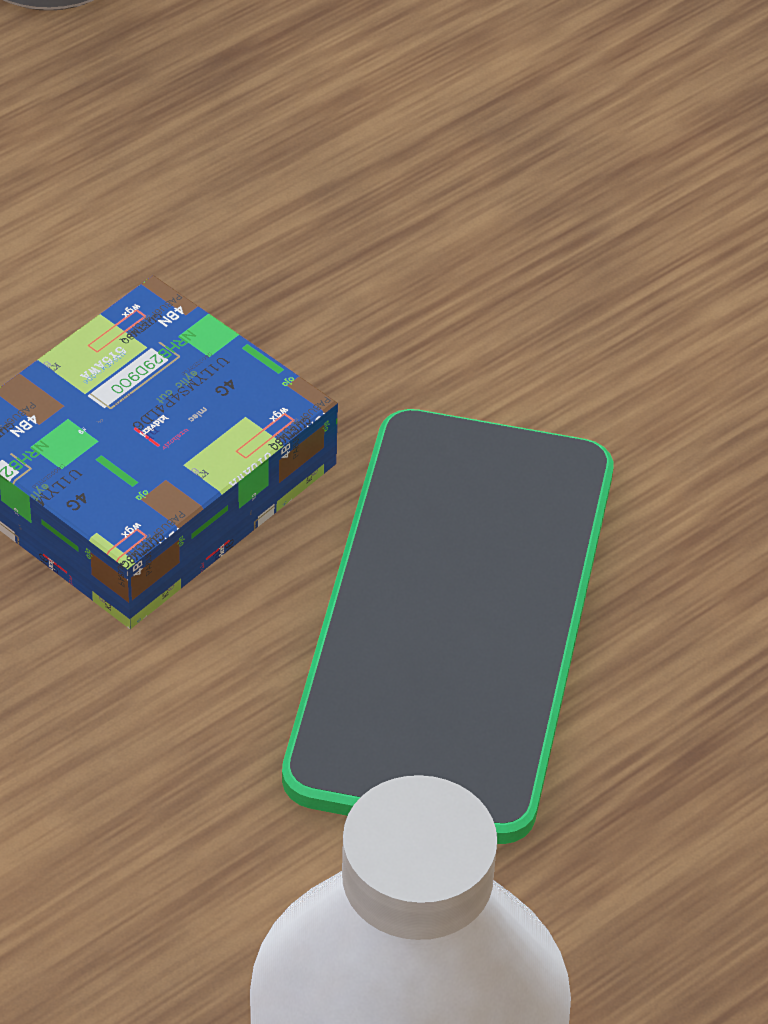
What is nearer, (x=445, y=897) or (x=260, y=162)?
(x=445, y=897)

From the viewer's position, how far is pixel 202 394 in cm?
93.6

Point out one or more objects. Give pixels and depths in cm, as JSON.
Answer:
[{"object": "phone", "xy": [452, 616], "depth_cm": 91.1}]

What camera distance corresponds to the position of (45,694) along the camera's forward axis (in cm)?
90.0

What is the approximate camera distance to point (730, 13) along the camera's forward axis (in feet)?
3.572

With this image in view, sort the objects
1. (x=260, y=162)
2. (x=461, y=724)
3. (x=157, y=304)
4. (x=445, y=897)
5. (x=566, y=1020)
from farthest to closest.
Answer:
(x=260, y=162), (x=157, y=304), (x=461, y=724), (x=566, y=1020), (x=445, y=897)

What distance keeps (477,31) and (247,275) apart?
0.133m

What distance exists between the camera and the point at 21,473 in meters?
0.915

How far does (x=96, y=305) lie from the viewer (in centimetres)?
99.5

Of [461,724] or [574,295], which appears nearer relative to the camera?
[461,724]

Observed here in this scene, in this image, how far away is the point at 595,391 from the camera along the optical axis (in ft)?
3.209

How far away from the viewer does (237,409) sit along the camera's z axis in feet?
3.059

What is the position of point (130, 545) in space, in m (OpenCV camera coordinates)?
(-0.068, 0.009, 0.899)

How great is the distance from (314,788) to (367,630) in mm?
55

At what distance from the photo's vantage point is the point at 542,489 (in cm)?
94.2

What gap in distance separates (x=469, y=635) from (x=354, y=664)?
3.3cm

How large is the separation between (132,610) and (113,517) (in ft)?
0.086

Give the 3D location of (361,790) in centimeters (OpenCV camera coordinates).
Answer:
(-0.6, 7.3, 87.2)
